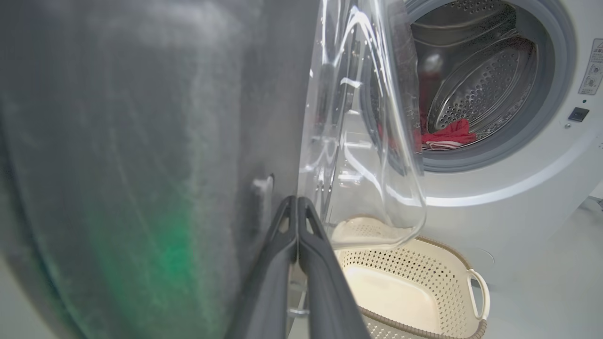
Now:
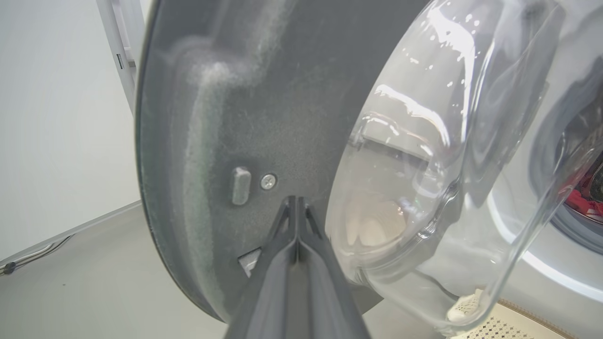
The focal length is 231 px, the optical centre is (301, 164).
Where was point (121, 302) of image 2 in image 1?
out of view
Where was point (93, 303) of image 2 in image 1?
out of view
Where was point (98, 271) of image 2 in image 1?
out of view
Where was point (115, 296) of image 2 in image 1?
out of view
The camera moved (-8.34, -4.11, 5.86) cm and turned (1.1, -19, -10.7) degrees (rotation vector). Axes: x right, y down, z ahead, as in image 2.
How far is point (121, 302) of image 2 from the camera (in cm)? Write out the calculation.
In image 1: out of view, so can't triangulate
Depth ≈ 45.1 cm
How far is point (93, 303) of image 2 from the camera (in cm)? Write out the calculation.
In image 1: out of view, so can't triangulate
Depth ≈ 44.2 cm
